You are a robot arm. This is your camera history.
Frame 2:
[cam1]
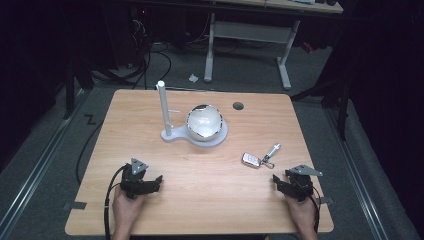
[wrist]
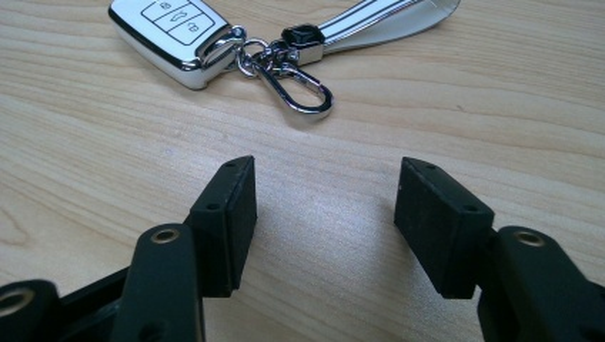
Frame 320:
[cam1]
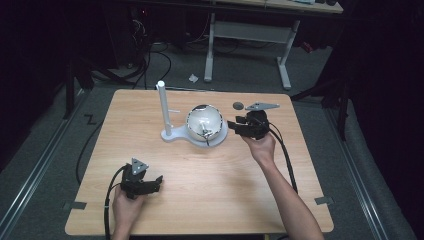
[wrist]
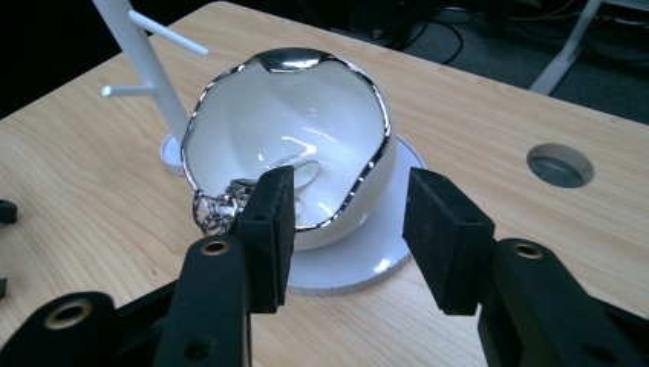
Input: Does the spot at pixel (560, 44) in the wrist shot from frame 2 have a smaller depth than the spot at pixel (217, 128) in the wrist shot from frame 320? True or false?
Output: true
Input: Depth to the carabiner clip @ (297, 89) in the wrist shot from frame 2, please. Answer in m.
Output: 0.139 metres
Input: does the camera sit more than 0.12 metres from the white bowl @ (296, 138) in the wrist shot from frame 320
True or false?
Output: true
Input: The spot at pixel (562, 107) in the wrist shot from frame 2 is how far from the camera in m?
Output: 0.135 metres
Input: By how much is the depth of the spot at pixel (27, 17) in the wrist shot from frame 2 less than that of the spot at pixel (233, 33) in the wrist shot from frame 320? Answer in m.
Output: 0.314 metres
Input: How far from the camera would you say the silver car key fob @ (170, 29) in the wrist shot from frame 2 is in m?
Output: 0.136 metres
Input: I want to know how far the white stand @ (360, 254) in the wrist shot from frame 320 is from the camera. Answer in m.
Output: 0.230 metres
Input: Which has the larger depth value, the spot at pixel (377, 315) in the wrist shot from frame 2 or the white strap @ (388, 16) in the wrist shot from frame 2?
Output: the white strap @ (388, 16) in the wrist shot from frame 2
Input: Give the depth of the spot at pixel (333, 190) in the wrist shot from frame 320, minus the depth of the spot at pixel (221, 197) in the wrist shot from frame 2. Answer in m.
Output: 0.173 metres
